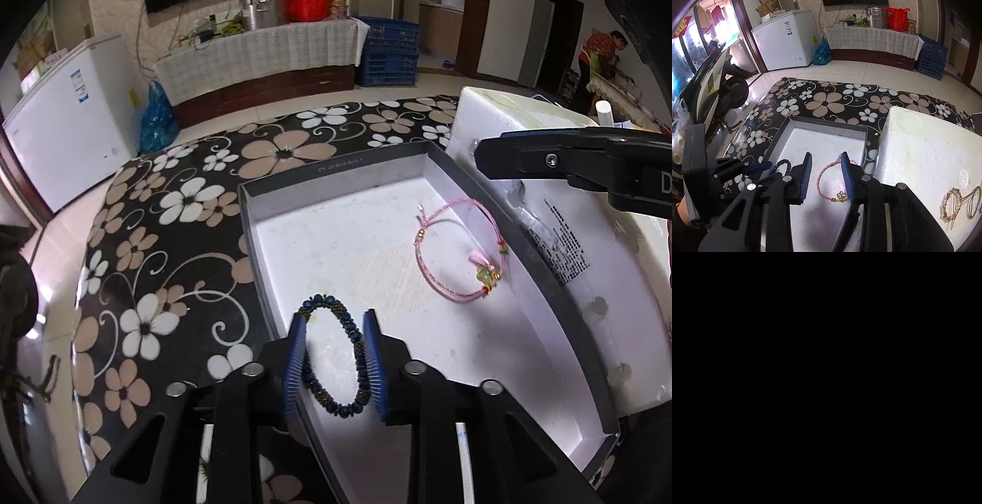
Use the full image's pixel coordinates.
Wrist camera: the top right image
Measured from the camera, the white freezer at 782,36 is one hundred twelve centimetres away.
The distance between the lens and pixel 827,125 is twenty-three centimetres.
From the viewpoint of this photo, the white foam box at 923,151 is ten centimetres away.
